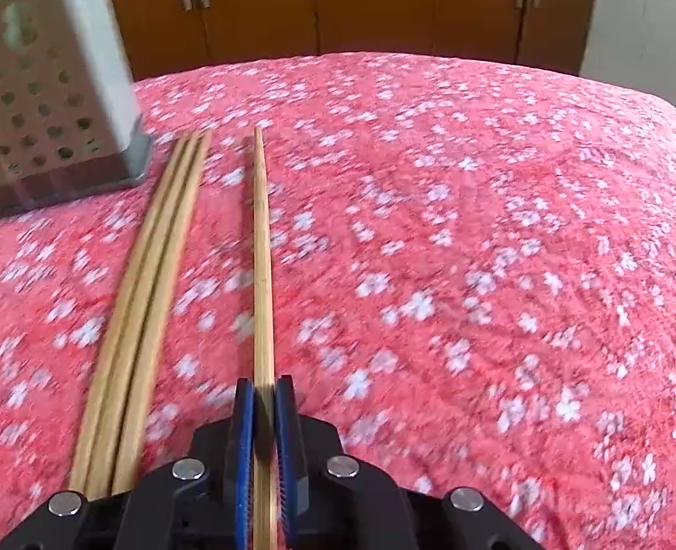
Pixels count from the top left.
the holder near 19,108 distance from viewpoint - 0.14 m
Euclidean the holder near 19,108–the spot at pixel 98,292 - 0.11 m
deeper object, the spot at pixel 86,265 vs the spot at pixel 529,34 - the spot at pixel 529,34
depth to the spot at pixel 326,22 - 1.16 m
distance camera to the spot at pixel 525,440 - 0.12 m
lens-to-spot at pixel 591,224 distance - 0.19 m
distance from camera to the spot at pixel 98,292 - 0.15 m
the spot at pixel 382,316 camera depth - 0.15 m
